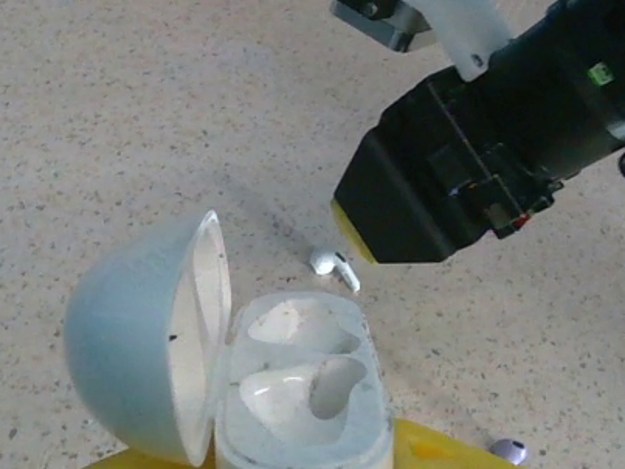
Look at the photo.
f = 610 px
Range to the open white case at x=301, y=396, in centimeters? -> 7.1 cm
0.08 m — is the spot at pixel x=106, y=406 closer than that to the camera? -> yes
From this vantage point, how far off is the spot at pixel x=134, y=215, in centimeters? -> 34.0 cm
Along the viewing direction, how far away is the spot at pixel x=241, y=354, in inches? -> 3.0 in
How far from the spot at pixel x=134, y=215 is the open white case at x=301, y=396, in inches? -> 11.4 in
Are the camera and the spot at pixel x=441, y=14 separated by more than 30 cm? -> no
